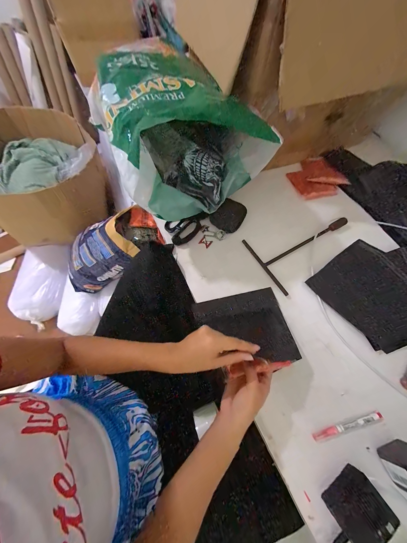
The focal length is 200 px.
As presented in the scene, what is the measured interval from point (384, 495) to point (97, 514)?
43.8 centimetres

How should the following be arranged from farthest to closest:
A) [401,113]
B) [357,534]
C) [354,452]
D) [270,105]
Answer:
[401,113] > [270,105] > [354,452] > [357,534]

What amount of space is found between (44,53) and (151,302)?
2.026m

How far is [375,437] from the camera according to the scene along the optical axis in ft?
1.182

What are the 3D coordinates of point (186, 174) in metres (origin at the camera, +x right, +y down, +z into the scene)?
(-0.043, -0.239, 0.480)

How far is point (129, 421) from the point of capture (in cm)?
35.4

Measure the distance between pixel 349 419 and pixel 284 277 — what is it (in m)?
0.299

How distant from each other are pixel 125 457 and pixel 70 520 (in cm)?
15.2

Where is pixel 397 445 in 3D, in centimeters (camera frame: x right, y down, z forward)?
(33.8, 30.2, 34.0)

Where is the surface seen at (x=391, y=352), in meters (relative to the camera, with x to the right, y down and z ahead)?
(0.410, 0.176, 0.427)

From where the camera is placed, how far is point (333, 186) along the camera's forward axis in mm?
620

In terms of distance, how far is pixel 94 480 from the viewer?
0.261m

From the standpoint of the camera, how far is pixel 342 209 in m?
0.587

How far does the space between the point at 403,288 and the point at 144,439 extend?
668 millimetres

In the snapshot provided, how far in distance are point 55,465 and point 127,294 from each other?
0.992 feet

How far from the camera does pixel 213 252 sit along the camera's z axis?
524 millimetres

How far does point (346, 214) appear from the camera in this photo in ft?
1.907

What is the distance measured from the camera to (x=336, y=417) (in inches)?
14.59

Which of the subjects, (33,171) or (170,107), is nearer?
(170,107)

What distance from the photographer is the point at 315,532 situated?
30.9 centimetres

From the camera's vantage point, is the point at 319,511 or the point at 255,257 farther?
the point at 255,257

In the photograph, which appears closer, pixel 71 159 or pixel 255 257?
pixel 255 257

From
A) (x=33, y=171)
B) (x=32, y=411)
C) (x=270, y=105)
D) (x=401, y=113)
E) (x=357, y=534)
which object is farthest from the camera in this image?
(x=33, y=171)
